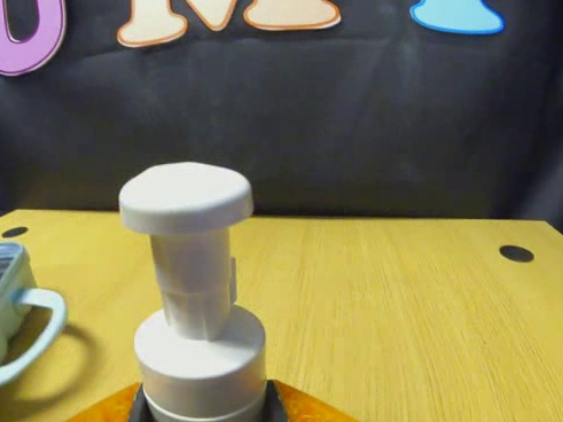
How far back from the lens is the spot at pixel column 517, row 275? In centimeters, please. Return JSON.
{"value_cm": 39.9}
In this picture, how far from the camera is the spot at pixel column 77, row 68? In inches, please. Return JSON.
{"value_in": 21.3}
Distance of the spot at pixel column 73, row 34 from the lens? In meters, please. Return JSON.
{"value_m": 0.519}
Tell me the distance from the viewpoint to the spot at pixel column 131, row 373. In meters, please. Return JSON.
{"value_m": 0.261}
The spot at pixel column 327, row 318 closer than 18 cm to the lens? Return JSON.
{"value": false}
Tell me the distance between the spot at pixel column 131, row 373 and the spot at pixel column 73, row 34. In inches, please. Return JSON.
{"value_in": 24.8}
